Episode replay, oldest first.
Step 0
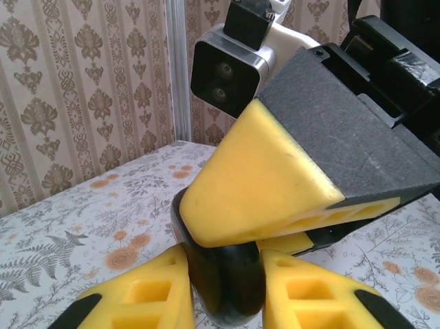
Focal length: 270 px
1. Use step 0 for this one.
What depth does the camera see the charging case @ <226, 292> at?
Around 7.0 cm
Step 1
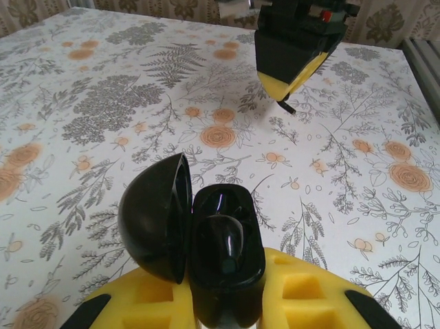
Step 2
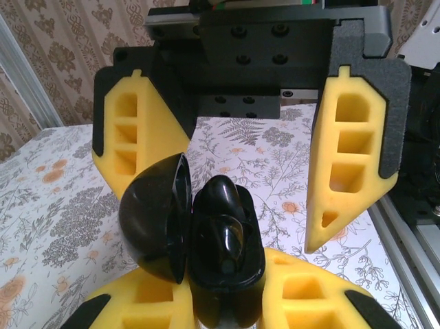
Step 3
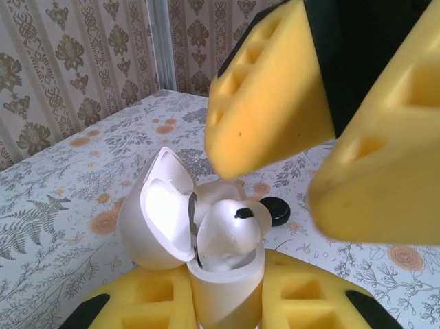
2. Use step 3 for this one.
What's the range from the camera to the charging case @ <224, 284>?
Around 6.1 cm
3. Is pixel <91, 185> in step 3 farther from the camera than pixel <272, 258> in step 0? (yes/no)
Yes
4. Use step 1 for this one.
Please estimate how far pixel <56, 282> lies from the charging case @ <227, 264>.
Around 18.2 cm
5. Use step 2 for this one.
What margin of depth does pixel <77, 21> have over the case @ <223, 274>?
Around 52.7 cm
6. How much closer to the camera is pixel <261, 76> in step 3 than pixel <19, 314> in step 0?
21.4 cm
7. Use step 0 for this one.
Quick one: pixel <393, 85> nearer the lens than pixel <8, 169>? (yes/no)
Yes
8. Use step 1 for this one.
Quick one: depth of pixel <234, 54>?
Around 45.8 cm
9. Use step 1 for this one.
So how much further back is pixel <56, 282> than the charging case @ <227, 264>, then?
Around 12.5 cm
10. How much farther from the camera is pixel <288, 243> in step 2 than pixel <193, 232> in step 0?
24.5 cm
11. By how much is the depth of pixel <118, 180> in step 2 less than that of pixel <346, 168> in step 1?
16.5 cm
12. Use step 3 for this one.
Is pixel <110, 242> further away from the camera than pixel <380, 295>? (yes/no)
Yes
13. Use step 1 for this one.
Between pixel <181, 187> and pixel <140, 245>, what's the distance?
Around 3.0 cm
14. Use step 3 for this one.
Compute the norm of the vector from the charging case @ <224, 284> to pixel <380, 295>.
Around 31.3 cm
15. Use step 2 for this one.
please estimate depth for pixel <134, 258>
Around 6.2 cm
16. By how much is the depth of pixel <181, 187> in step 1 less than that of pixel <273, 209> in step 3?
28.9 cm
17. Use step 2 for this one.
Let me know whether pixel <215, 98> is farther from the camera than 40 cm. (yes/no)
No
